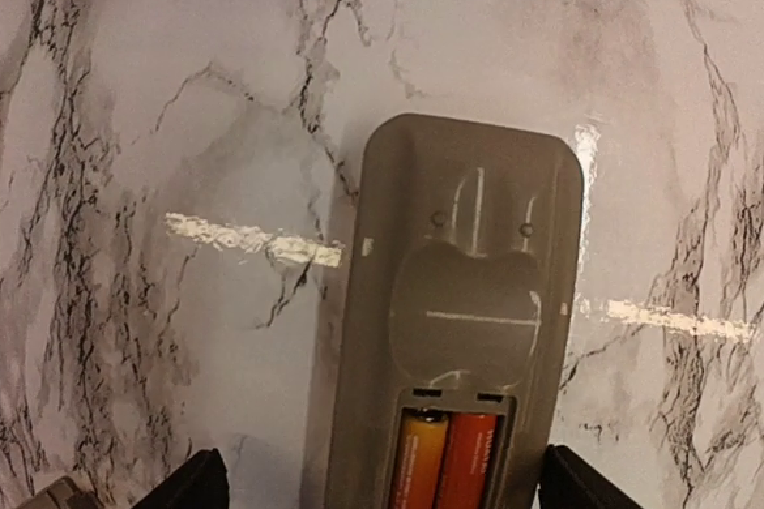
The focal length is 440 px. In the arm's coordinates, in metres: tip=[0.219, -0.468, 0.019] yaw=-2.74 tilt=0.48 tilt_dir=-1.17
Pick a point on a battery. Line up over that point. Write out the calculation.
Battery: pixel (423, 431)
Where the gripper would land: (382, 476)
Offset right in the picture ≈ 0.009 m
Offset up in the picture ≈ 0.016 m
Picture right, in the arm's axes = (cos(yaw), sin(yaw)) = (cos(-2.74), sin(-2.74)) = (-0.920, -0.391)
Picture up, in the arm's axes = (-sin(yaw), cos(yaw)) = (0.391, -0.920)
Move = offset right * picture right + offset up * picture up = 0.009 * (-0.920, -0.391) + 0.016 * (0.391, -0.920) = (-0.002, -0.018) m
New position = tip + move = (0.219, -0.468) + (-0.002, -0.018) = (0.217, -0.486) m
Distance to move = sqrt((-0.002)^2 + (-0.018)^2) = 0.018 m
Already lined up (within 0.02 m)? 0.018 < 0.02, so yes
